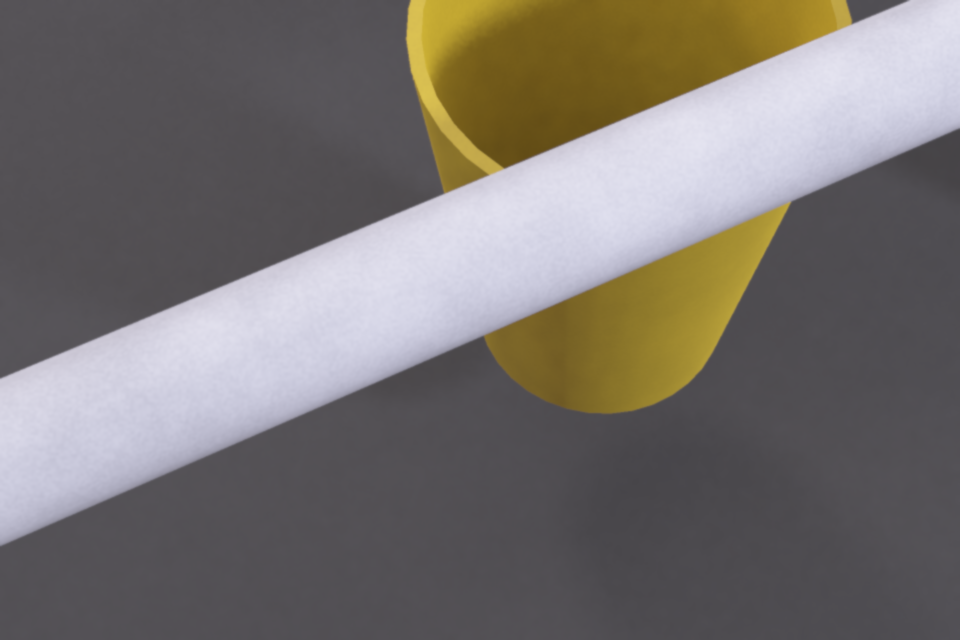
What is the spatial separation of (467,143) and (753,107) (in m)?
0.061

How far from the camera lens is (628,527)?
484 mm

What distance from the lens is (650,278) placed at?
37.1 cm

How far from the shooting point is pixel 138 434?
29.5 centimetres

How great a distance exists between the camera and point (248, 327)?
0.299m

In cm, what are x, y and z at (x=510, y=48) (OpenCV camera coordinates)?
(0.7, -6.3, 41.7)

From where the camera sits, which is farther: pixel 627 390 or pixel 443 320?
pixel 627 390

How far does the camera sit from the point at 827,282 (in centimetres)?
51.9

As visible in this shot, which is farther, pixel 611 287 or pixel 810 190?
pixel 611 287

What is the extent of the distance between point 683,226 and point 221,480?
21.2cm

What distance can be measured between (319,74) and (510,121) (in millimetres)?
135

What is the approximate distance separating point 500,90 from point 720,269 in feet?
0.255

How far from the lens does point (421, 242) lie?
30.6cm

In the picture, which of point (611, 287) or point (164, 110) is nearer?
point (611, 287)

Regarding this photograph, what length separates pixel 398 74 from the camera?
555mm

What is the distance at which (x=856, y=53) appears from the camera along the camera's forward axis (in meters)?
0.325

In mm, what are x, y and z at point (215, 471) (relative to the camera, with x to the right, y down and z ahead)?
(-72, 41, 492)

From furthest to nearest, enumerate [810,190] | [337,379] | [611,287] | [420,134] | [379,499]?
[420,134] → [379,499] → [611,287] → [810,190] → [337,379]

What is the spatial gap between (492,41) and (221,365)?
141mm

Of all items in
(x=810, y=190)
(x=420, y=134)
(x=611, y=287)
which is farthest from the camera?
(x=420, y=134)

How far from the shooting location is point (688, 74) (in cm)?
42.8

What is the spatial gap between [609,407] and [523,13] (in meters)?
0.101

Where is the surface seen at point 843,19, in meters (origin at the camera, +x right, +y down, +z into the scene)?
(0.074, -0.061, 0.366)
